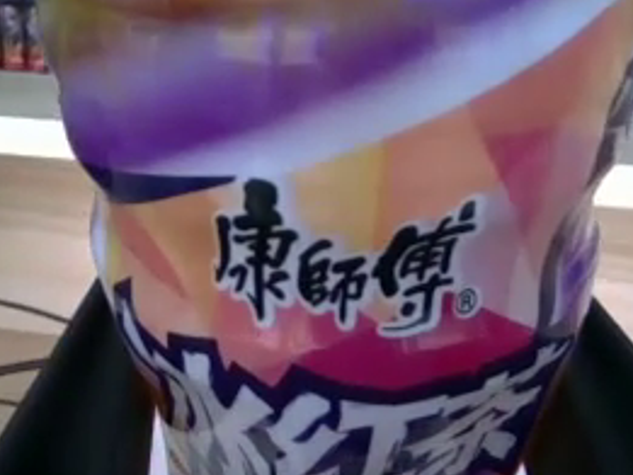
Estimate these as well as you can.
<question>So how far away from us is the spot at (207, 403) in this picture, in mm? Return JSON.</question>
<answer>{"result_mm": 85}</answer>
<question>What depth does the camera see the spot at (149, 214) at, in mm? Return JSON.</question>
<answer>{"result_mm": 75}</answer>
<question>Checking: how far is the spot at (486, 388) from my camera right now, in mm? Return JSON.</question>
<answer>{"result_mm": 85}</answer>
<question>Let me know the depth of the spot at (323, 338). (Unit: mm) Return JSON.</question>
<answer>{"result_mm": 77}</answer>
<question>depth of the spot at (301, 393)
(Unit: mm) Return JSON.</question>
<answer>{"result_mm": 80}</answer>
